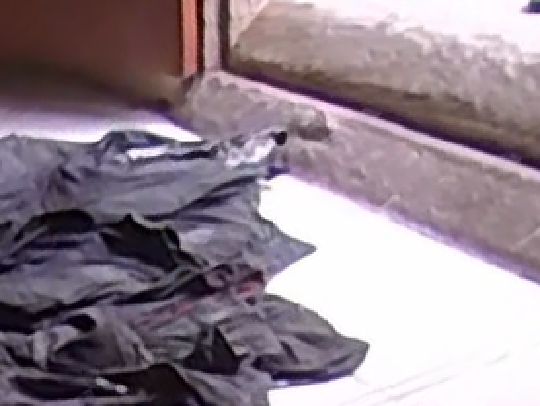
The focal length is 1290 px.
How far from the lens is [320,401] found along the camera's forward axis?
1057mm

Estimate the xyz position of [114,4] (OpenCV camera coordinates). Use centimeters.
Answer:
(-18.2, -23.2, 152.3)

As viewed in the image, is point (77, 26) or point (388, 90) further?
point (77, 26)

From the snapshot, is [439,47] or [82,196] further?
[439,47]

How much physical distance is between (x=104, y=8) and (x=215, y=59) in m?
0.143

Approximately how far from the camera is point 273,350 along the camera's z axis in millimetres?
982

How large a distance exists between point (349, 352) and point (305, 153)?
42.0 centimetres

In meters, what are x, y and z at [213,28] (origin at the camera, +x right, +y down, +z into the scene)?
(-0.067, -0.201, 1.517)

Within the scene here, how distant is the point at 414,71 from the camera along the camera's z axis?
1354 mm

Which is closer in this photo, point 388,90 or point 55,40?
point 388,90

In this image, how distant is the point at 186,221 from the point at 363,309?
0.781 ft

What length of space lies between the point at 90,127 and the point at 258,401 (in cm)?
70.7

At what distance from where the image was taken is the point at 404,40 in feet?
4.597

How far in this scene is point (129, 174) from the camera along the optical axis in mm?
1306

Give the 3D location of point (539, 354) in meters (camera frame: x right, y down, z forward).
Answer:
(0.231, 0.133, 1.176)

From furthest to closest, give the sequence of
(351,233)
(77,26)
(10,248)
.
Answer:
(77,26) > (351,233) > (10,248)

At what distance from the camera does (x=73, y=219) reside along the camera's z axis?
3.788 ft

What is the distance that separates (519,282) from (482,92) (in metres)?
0.198

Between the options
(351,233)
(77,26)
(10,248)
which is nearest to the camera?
(10,248)

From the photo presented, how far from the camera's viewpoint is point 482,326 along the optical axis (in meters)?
1.211

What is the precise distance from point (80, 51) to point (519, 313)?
64.3 cm

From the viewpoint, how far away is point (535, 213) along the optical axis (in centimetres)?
114.9

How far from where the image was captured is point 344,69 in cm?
141.9
